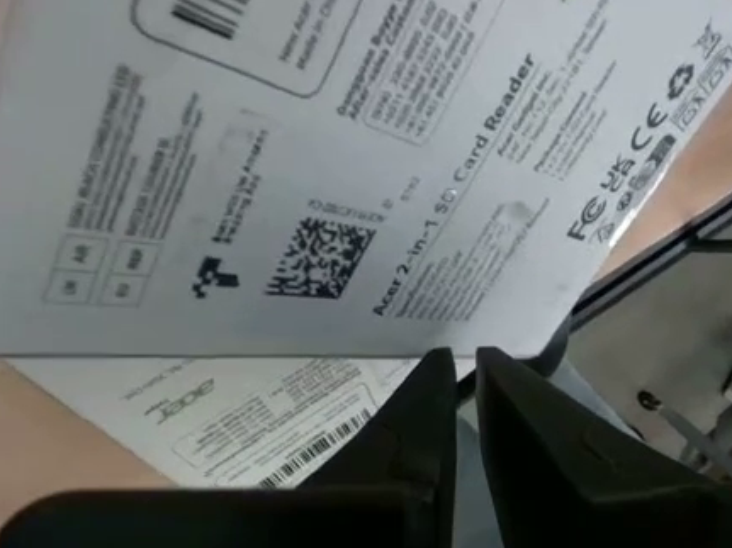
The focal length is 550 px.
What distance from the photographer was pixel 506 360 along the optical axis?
0.097 meters

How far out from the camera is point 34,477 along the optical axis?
12.1cm

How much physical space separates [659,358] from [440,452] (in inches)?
136.56

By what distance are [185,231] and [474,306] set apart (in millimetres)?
55

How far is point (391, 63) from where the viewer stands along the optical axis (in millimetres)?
64

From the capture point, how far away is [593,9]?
0.245ft

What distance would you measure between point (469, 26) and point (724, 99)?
0.152 meters

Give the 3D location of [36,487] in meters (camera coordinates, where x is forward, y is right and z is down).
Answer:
(0.123, -0.070, 0.046)

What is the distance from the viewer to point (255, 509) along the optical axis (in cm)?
3.6

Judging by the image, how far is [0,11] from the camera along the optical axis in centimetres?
4.6

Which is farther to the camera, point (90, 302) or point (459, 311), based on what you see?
point (459, 311)

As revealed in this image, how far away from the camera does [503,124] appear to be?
78 millimetres

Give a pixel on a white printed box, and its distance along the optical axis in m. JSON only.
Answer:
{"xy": [321, 145], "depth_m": 0.065}

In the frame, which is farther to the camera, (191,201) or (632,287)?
(632,287)

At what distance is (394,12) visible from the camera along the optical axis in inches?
2.39

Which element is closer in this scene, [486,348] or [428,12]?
[428,12]

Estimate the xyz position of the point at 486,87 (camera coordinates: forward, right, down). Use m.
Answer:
(0.073, 0.016, -0.025)

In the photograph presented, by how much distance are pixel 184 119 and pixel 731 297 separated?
3780 millimetres
